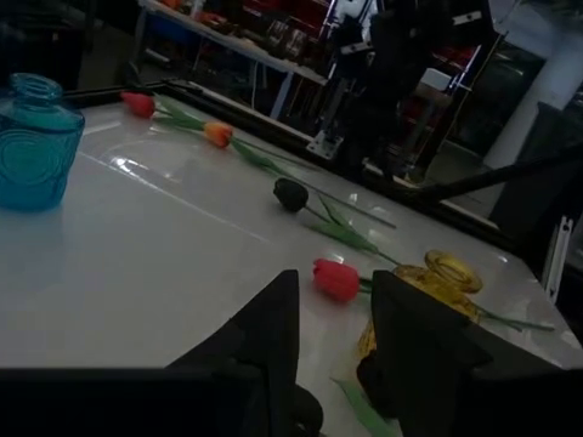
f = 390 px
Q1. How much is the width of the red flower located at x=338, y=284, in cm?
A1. 3.1 cm

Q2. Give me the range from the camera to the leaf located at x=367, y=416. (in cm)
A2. 25.0 cm

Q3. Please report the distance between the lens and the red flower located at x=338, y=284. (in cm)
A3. 36.8 cm

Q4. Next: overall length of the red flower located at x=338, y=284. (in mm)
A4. 44 mm

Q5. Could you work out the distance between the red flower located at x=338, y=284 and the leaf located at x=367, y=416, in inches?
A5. 5.3 in

